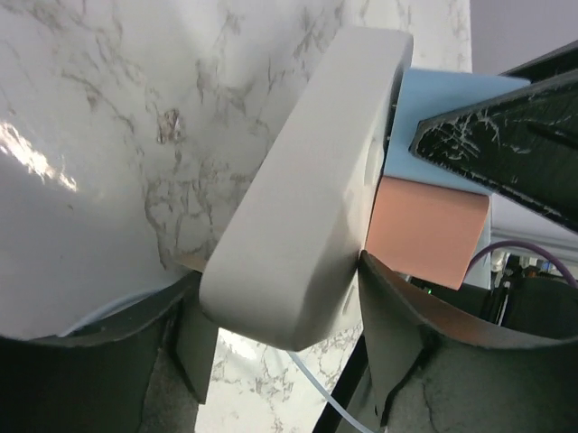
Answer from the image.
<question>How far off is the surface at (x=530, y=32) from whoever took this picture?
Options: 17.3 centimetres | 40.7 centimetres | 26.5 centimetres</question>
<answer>40.7 centimetres</answer>
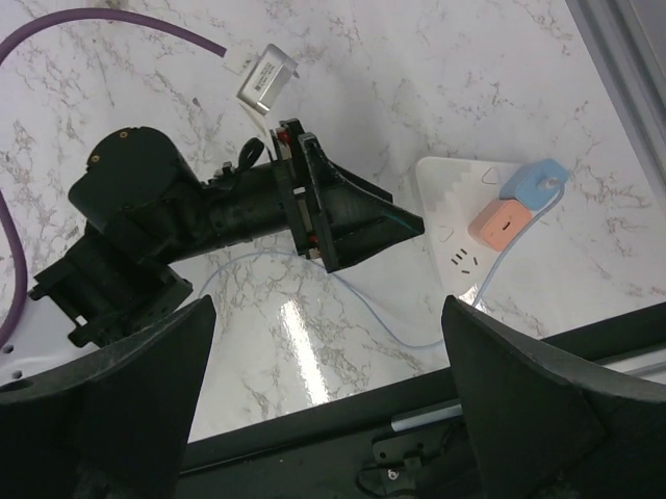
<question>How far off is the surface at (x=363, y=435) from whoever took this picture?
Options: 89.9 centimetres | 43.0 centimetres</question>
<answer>43.0 centimetres</answer>
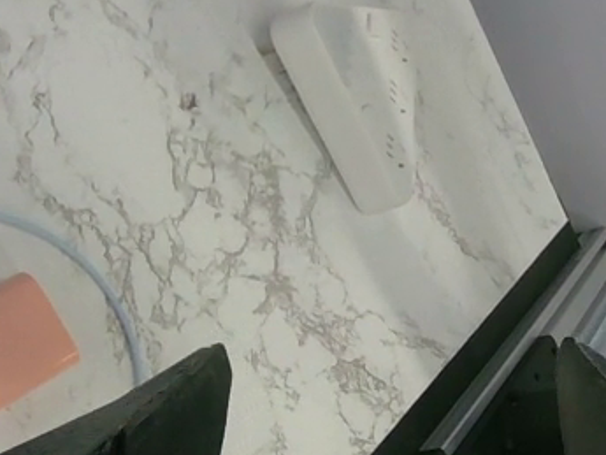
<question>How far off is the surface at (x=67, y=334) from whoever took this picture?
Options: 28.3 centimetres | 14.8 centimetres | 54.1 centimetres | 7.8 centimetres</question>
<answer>28.3 centimetres</answer>
